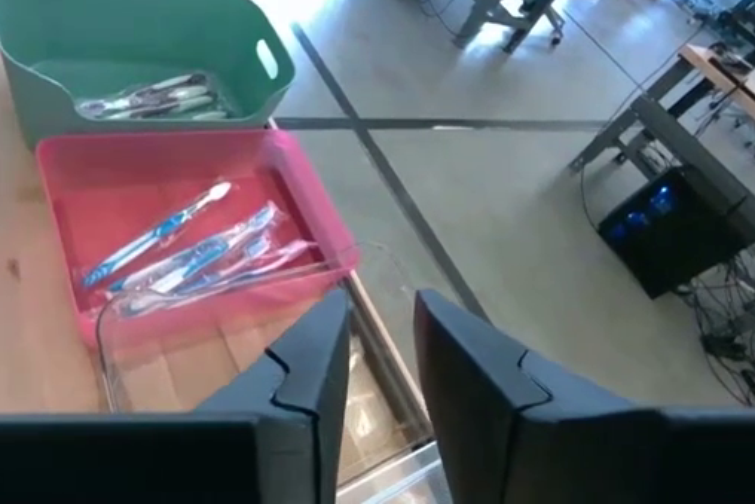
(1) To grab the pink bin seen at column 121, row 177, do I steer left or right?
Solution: left
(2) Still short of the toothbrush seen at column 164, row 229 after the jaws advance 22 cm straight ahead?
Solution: yes
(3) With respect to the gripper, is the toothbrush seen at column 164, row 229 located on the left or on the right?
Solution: left
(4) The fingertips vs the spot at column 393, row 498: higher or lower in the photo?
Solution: higher
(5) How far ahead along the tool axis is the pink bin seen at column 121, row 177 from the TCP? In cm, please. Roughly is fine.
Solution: 37 cm
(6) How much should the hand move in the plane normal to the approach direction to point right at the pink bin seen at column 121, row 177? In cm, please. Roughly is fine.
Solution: 23 cm left, 6 cm down
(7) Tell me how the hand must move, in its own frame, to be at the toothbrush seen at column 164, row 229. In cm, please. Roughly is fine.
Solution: 19 cm left, 11 cm down, 34 cm forward
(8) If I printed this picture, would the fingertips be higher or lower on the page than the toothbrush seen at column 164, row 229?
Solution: lower
